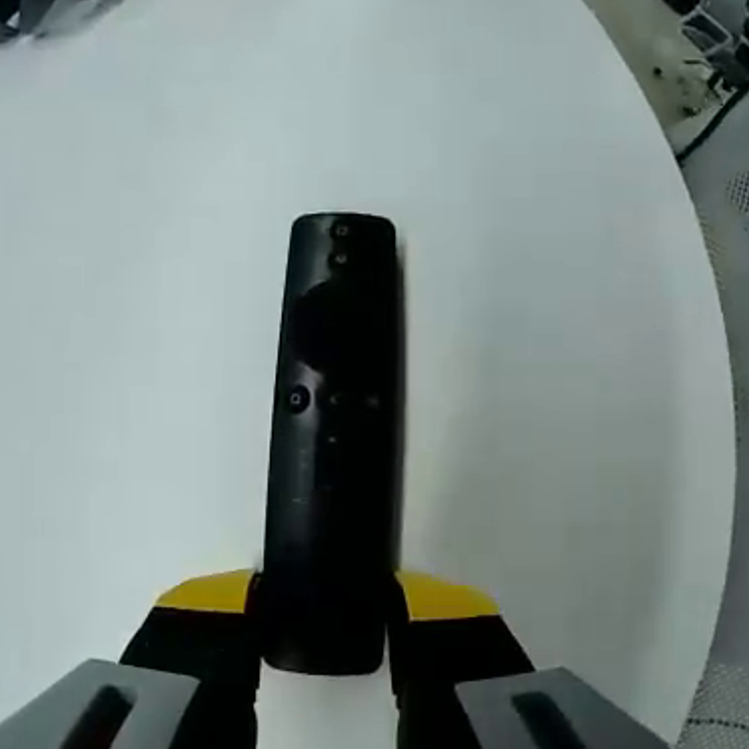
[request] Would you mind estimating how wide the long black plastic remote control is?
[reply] roughly 3.5 centimetres
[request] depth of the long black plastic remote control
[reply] roughly 10.1 centimetres
